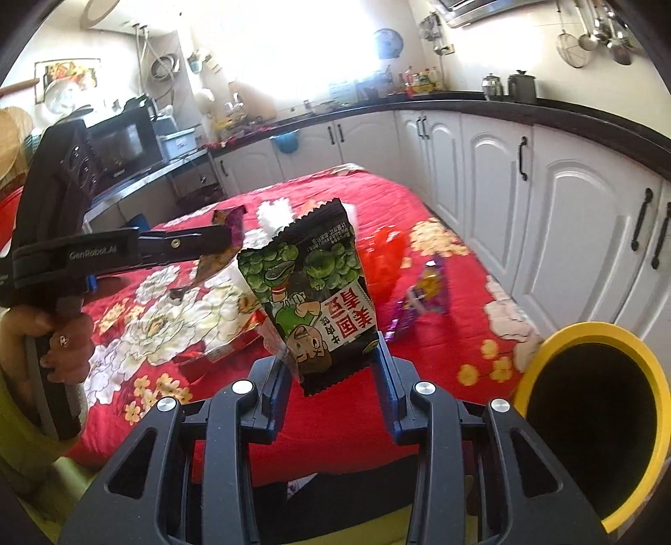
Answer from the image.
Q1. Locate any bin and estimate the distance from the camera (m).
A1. (541,361), 0.200 m

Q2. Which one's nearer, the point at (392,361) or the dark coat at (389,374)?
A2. I don't see any dark coat in this image.

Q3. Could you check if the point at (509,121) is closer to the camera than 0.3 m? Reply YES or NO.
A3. NO

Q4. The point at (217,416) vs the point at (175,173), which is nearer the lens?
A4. The point at (217,416) is the nearer one.

